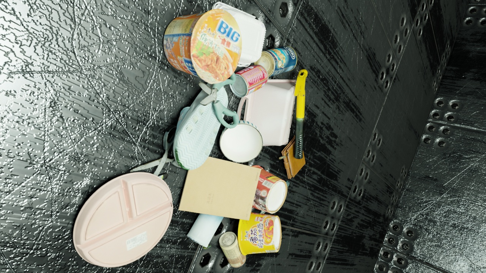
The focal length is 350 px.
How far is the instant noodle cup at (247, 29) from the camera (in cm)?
87.6
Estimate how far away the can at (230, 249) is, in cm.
108.2
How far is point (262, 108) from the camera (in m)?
1.019
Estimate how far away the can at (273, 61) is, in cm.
99.7
